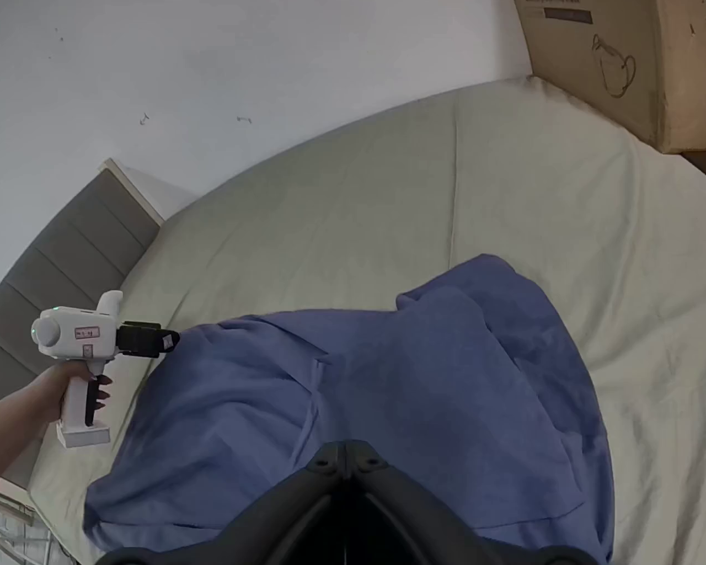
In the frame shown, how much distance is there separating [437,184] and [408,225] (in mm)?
106

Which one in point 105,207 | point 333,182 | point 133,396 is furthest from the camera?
point 105,207

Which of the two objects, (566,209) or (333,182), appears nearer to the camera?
(566,209)

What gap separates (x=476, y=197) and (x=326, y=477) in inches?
16.23

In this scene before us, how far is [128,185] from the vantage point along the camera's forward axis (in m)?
1.052

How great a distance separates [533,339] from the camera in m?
0.226

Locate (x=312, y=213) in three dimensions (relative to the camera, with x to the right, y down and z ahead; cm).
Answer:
(-7.3, -12.7, 56.2)

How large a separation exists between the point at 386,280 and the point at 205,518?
1.050 feet

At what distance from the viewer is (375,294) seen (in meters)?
0.354

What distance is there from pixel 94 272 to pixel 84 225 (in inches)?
7.05

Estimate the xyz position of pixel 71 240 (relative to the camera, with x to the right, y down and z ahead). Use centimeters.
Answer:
(-93.6, -17.0, 76.4)

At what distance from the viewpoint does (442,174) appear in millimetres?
482

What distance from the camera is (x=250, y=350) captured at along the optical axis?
34.3cm

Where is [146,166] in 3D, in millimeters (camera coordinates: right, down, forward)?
(-813, -487, 1027)

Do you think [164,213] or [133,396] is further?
[164,213]

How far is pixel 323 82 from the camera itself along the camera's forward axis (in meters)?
0.844

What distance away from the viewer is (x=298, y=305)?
0.395 m

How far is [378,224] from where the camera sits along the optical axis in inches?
17.69

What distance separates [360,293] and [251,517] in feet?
1.027

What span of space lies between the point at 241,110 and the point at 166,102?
288mm

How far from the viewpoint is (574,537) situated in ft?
0.382

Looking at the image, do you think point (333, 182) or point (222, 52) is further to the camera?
point (222, 52)

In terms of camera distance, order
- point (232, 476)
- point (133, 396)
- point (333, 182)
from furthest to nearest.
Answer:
point (333, 182), point (133, 396), point (232, 476)
